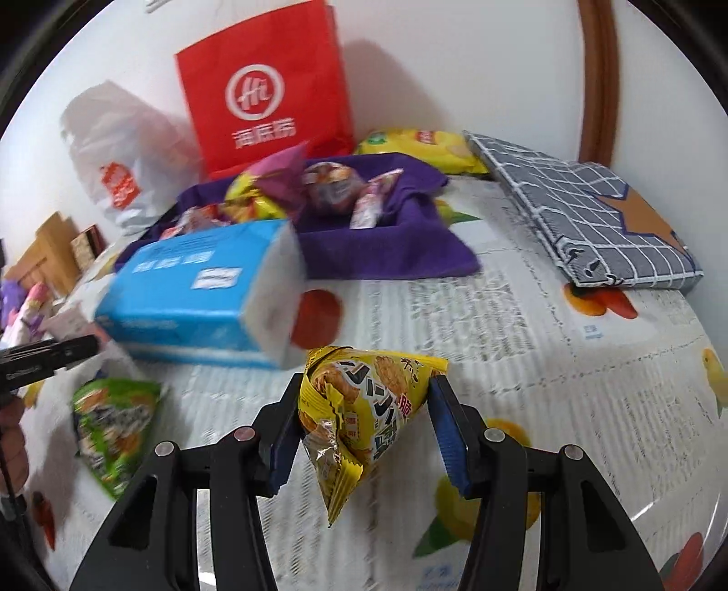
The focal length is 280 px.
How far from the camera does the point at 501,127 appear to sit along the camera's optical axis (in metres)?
0.381

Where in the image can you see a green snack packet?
[113, 422]

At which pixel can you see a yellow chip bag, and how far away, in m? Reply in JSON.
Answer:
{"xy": [423, 145], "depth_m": 0.339}

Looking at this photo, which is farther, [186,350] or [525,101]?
[525,101]

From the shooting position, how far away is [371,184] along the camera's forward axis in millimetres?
245

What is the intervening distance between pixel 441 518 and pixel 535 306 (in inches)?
5.77

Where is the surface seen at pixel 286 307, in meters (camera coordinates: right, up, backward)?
(-0.052, 0.002, -0.171)

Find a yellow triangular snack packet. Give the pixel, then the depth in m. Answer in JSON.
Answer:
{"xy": [364, 404], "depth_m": 0.083}

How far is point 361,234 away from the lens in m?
0.187

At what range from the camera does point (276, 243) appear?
0.156 metres

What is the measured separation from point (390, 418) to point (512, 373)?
0.090 meters

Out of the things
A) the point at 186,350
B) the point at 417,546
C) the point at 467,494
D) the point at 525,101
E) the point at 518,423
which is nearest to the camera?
the point at 467,494

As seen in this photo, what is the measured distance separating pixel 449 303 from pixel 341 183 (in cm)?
13.3

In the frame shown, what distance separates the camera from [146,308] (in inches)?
4.94

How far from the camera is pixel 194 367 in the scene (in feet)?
0.537

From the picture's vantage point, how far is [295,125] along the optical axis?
0.300 meters

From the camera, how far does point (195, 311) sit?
0.396ft

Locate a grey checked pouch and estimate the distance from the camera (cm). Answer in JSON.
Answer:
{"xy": [587, 213], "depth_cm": 22.5}

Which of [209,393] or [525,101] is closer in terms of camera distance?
[209,393]

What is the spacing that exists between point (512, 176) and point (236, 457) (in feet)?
1.009

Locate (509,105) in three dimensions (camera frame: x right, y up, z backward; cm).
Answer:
(24.6, 35.9, -34.8)
